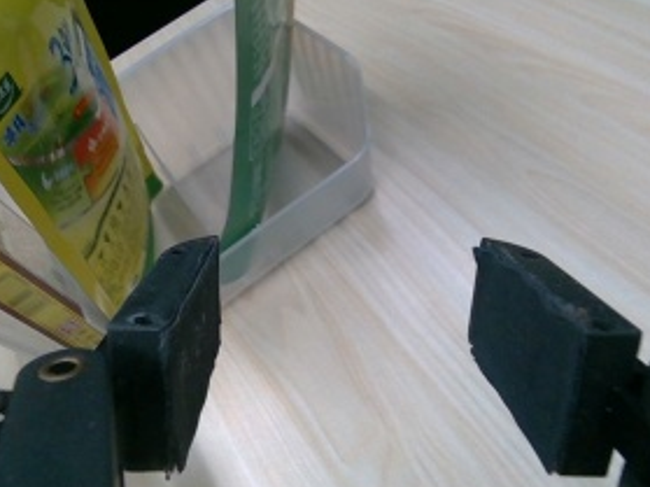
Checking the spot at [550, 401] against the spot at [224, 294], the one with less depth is the spot at [550, 401].
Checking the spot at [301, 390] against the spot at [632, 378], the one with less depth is the spot at [632, 378].
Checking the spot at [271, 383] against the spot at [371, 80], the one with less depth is the spot at [271, 383].
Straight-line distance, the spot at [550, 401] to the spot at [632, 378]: 1.1 cm.
